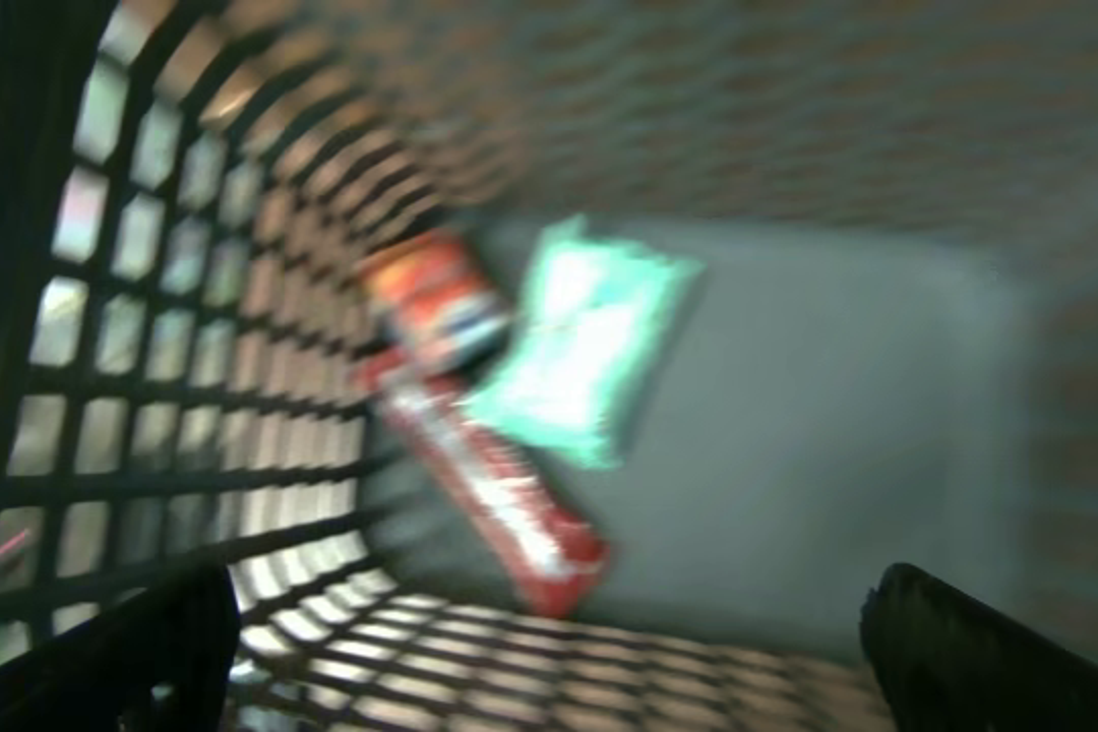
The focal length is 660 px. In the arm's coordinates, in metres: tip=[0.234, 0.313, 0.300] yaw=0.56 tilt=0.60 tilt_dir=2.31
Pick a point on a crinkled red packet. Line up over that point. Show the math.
Crinkled red packet: pixel (552, 552)
Spot straight below the gripper: (609, 492)
Error right in the image ≈ -0.031 m
Error up in the image ≈ -0.030 m
Image right, in the arm's axes = (cos(yaw), sin(yaw)) = (cos(0.56), sin(0.56)) = (0.847, 0.531)
Image up, in the arm's axes = (-sin(yaw), cos(yaw)) = (-0.531, 0.847)
Move = error right × image right + error up × image up = -0.031 × (0.847, 0.531) + (-0.030) × (-0.531, 0.847) = (-0.010, -0.042) m
Target = tip + move = (0.234, 0.313) + (-0.010, -0.042) = (0.224, 0.271) m
Length of the move = √((-0.010)² + (-0.042)²) = 0.043 m
Lined up already (within 0.02 m)? 0.043 ≥ 0.02, so no
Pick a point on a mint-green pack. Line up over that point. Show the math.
Mint-green pack: pixel (606, 285)
Spot straight below the gripper: (609, 492)
Error right in the image ≈ -0.001 m
Error up in the image ≈ 0.114 m
Image right, in the arm's axes = (cos(yaw), sin(yaw)) = (cos(0.56), sin(0.56)) = (0.847, 0.531)
Image up, in the arm's axes = (-sin(yaw), cos(yaw)) = (-0.531, 0.847)
Move = error right × image right + error up × image up = -0.001 × (0.847, 0.531) + 0.114 × (-0.531, 0.847) = (-0.061, 0.096) m
Target = tip + move = (0.234, 0.313) + (-0.061, 0.096) = (0.173, 0.409) m
Length of the move = √((-0.061)² + 0.096²) = 0.114 m
Lined up already (within 0.02 m)? 0.114 ≥ 0.02, so no
